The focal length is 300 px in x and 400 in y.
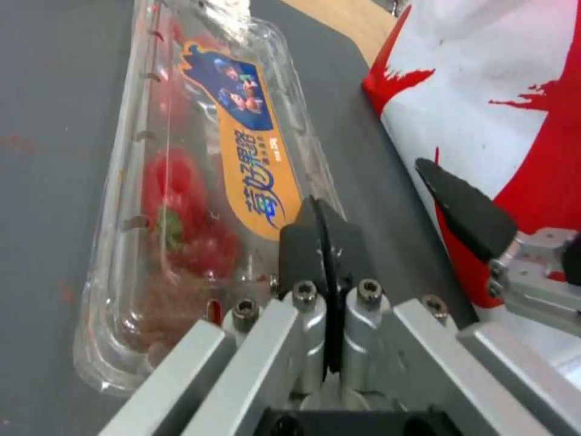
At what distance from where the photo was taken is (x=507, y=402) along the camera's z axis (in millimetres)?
60

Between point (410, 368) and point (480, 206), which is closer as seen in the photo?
point (410, 368)

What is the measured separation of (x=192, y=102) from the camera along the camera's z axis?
0.661 ft

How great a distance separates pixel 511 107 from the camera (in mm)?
176

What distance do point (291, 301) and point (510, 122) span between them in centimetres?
16.9

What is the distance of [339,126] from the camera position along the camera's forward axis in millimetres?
285

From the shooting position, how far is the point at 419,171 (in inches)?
6.88

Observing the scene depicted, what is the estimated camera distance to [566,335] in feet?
0.549

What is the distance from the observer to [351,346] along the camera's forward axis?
9.5cm

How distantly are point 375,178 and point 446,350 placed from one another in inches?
8.08

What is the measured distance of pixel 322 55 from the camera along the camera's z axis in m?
0.360

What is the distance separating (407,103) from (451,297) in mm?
131

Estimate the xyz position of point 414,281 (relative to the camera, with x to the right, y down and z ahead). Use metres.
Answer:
(0.093, 0.034, 0.218)

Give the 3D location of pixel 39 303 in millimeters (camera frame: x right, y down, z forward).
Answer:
(-92, 23, 107)

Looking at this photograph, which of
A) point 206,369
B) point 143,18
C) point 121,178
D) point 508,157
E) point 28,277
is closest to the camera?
point 206,369

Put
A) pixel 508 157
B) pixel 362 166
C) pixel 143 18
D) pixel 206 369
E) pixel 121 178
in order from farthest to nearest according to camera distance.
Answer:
pixel 362 166
pixel 143 18
pixel 508 157
pixel 121 178
pixel 206 369

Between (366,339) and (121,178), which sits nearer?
(366,339)

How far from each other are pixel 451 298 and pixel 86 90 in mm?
265

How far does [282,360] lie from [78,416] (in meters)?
0.074

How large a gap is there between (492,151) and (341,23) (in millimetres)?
363

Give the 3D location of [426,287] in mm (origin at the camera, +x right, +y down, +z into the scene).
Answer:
(103, 38, 219)

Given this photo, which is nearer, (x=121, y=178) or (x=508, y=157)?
(x=121, y=178)

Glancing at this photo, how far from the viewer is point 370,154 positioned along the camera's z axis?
0.284 metres
